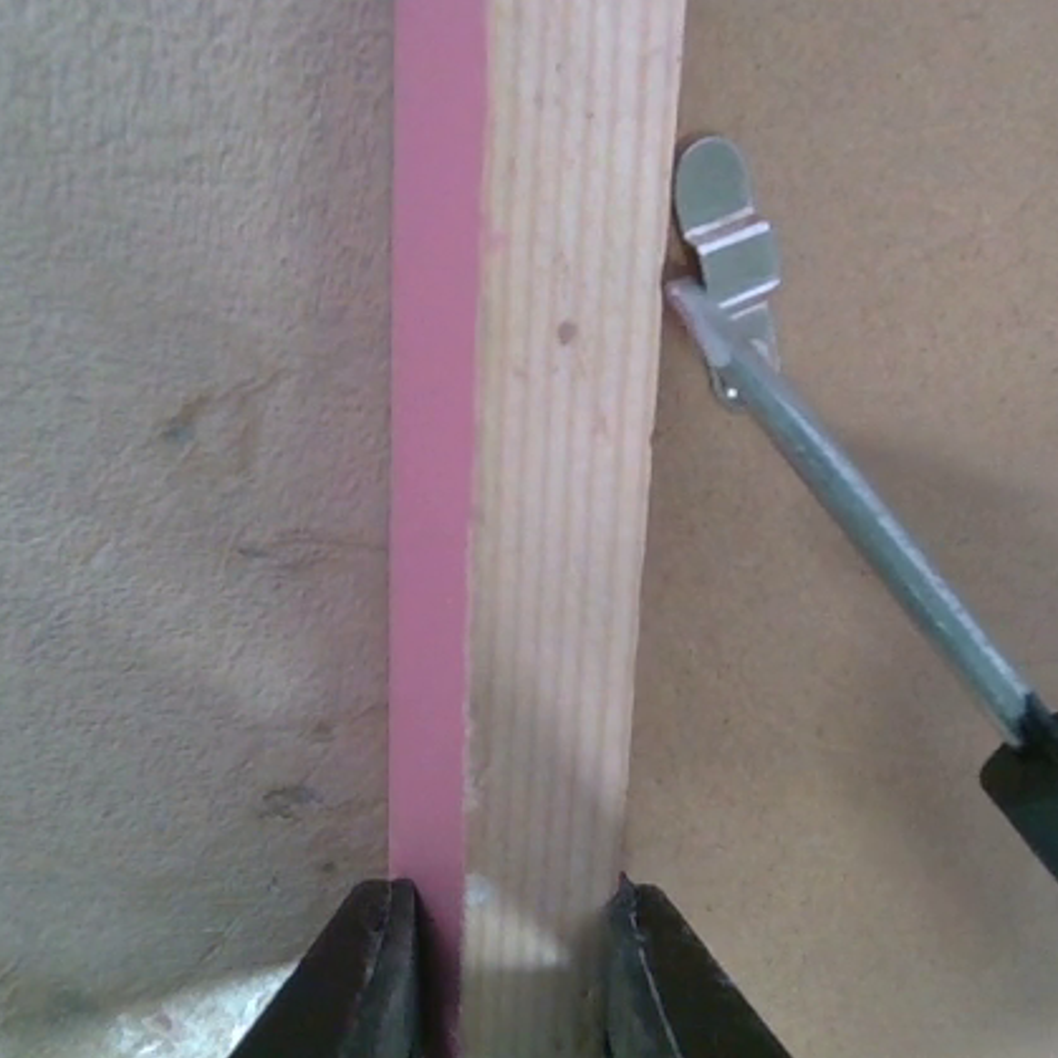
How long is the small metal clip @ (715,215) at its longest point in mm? About 22 millimetres
